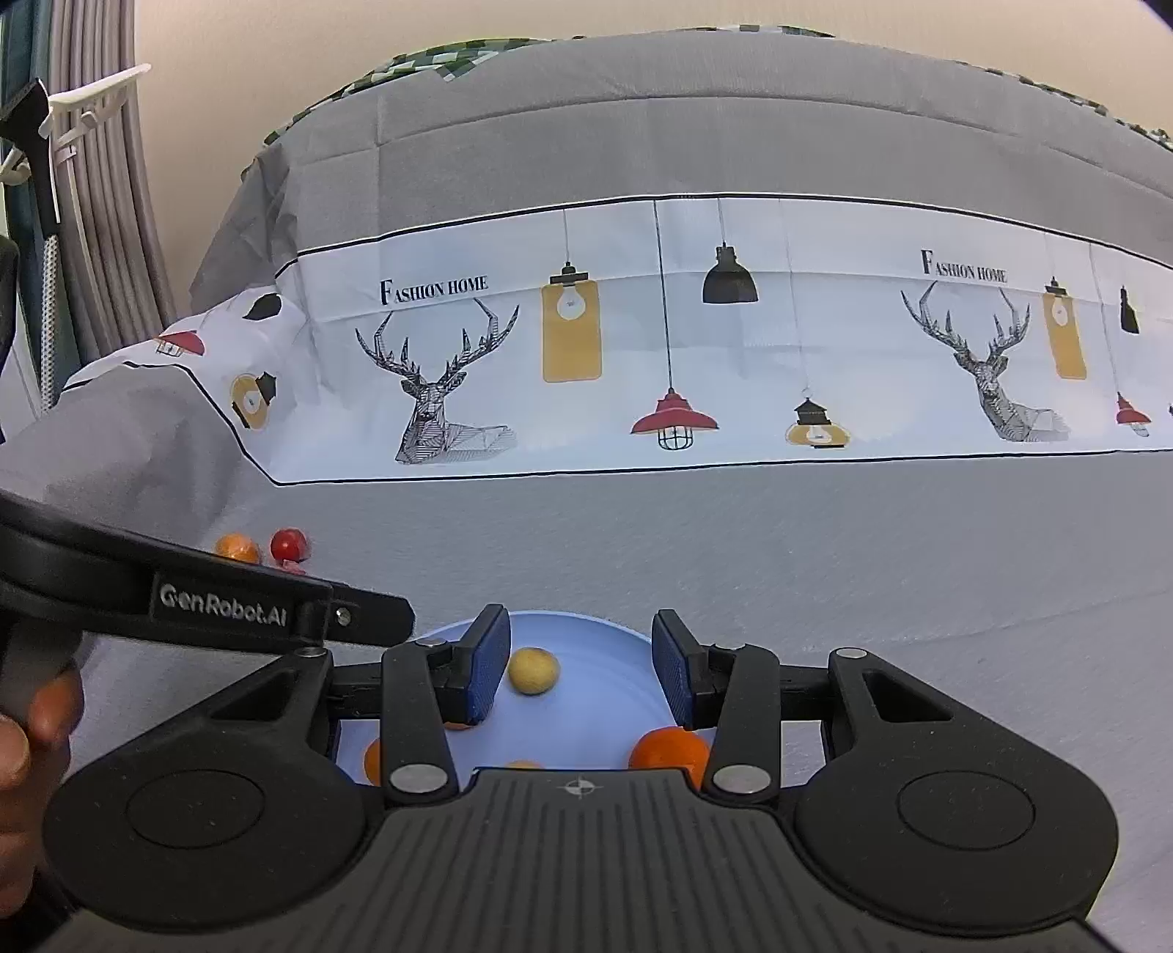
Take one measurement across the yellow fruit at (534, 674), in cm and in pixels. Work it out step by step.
Actual size ≈ 2.6 cm
Edge pixels: (534, 647), (534, 696)
Size in pixels = 696 - 647 = 49 px
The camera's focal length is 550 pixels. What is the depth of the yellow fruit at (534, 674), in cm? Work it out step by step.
Distance = focal length × actual size / size in pixels = 550 × 2.6 / 49 = 29.2 cm
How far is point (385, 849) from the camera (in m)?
0.042
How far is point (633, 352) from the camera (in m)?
0.540
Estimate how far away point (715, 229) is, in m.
0.515
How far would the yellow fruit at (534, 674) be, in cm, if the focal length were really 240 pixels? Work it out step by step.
Distance = focal length × actual size / size in pixels = 240 × 2.6 / 49 = 12.7 cm
